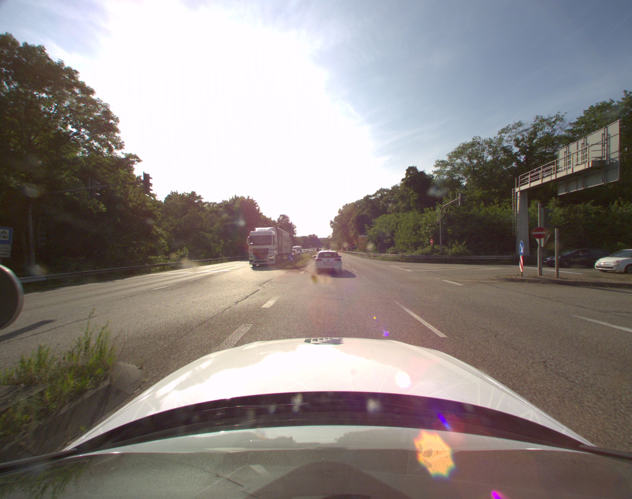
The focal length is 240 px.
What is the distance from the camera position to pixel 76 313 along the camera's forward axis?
21.0ft

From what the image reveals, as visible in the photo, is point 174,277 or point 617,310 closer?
point 617,310

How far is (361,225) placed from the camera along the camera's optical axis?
7082 cm

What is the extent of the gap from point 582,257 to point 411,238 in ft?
53.6

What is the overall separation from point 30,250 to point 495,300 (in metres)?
24.2

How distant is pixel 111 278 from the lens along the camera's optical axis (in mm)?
17014

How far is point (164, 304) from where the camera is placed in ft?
23.0

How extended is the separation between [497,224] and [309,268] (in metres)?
22.0

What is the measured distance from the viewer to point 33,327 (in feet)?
16.9

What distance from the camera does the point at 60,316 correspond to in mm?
6041

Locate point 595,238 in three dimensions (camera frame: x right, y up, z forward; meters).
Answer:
(30.48, 1.05, 26.17)

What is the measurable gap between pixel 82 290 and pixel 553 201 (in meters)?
46.3

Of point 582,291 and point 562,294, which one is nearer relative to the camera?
point 562,294

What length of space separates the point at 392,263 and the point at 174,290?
19451mm

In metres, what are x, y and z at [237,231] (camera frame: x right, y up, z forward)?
(-19.09, 3.67, 54.27)

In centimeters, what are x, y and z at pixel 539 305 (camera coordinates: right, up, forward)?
(585, -152, 632)

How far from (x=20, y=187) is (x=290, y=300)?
17753mm

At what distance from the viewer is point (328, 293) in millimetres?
8075

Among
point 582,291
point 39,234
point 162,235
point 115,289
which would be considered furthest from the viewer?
point 162,235

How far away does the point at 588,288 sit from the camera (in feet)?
29.7

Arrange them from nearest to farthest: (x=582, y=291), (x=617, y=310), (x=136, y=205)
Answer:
(x=617, y=310) < (x=582, y=291) < (x=136, y=205)

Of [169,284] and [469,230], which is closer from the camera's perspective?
[169,284]

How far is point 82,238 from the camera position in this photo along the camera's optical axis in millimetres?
19968
